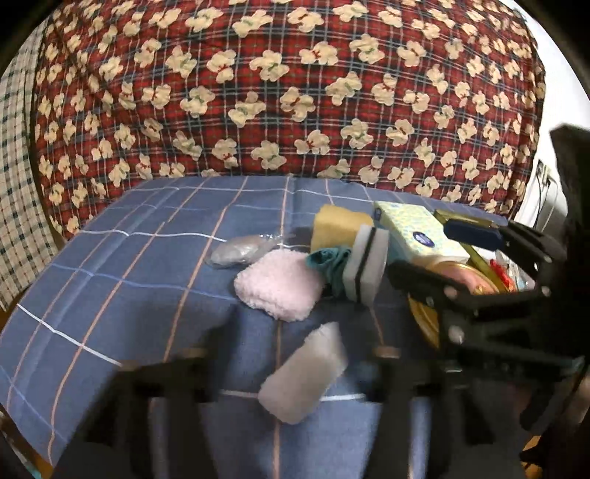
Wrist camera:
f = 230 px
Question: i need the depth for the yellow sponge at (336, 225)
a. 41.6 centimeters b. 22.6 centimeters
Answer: b

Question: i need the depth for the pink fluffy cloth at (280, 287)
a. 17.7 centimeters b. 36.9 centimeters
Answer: a

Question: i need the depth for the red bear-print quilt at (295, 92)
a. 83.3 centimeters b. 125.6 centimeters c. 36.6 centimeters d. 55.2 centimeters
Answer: c

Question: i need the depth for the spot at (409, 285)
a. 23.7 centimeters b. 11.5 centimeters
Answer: b

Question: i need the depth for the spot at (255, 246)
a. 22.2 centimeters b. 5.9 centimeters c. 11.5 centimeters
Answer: a

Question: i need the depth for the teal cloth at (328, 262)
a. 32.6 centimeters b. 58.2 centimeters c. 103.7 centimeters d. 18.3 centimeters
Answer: d

